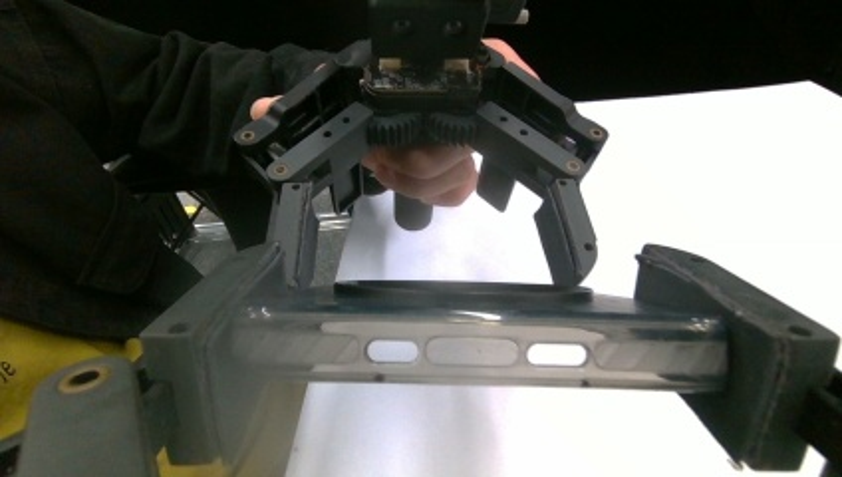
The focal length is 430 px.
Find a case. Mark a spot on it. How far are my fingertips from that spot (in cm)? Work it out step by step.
Where the fingertips would meet: at (454, 262), depth ≈ 11.2 cm
Case: at (447, 350), depth ≈ 7.5 cm
Ahead = object depth - fingertip depth = 7.5 - 11.2 = -3.7 cm
Right of the fingertips ≈ -0.4 cm
Down from the fingertips ≈ 1.3 cm
Distance = √(ahead² + right² + down²) = √((-3.7)² + (-0.4)² + 1.3²) = 3.9 cm
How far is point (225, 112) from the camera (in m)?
0.398
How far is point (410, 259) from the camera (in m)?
0.340
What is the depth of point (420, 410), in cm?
24.4
